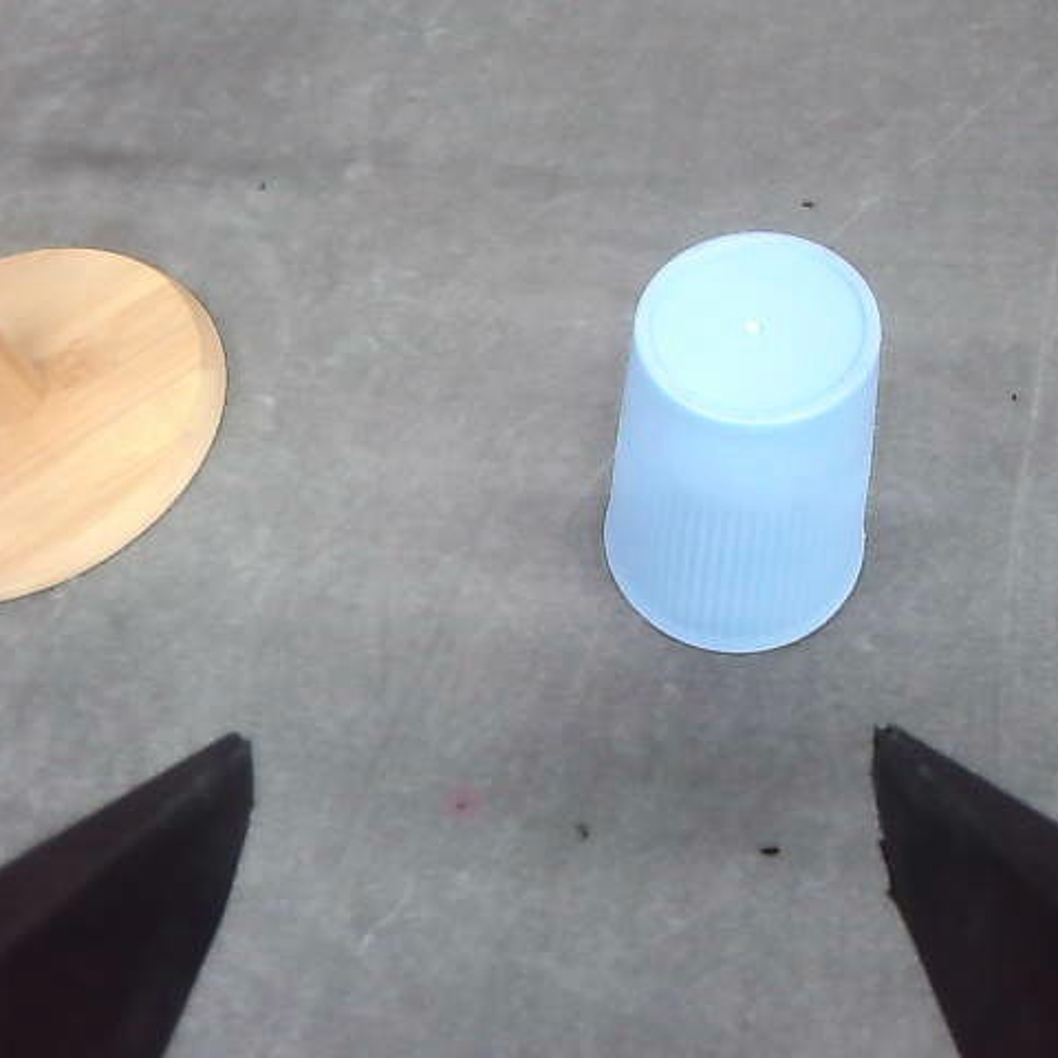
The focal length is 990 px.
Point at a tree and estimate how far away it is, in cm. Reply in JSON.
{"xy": [27, 422], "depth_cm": 35.9}
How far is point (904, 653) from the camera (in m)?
0.30
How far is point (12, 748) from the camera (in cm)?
31.5
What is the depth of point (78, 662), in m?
0.33
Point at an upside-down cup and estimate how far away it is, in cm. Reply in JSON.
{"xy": [743, 441], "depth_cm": 22.5}
